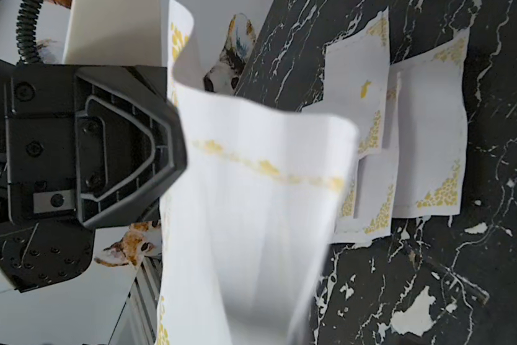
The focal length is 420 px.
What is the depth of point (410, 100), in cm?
36.1
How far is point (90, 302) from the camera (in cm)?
78.0
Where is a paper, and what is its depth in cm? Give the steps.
Position in the image: (433, 123)
Endpoints: (428, 215), (430, 50)
Size in pixels = sqrt((430 - 428)^2 + (215 - 50)^2) = 165 px
Actual size ≈ 14.2 cm
Distance = focal length * actual size / size in pixels = 420 * 14.2 / 165 = 36.1 cm
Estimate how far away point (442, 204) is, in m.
0.302
